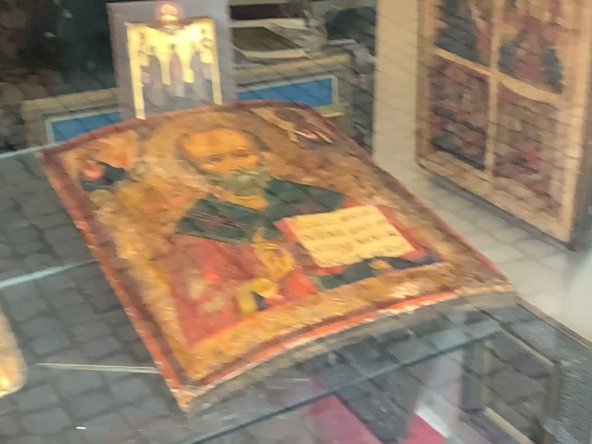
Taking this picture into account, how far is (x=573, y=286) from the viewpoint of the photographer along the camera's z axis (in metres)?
1.20

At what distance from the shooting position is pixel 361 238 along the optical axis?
105cm

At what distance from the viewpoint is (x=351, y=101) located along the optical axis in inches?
33.2

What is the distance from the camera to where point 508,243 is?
1.35 metres

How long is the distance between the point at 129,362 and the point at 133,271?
0.10 metres

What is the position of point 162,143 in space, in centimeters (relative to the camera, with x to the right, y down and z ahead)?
(-11, -6, 81)

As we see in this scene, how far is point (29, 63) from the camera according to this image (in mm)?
667

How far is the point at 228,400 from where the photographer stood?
92 cm

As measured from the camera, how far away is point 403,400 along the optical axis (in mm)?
1004

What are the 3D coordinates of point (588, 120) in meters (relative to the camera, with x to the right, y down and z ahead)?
(0.31, -0.11, 1.10)

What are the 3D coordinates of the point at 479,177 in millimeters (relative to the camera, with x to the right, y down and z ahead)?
(170, -42, 947)

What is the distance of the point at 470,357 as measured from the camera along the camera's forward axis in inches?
41.2

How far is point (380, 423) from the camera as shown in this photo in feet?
3.28
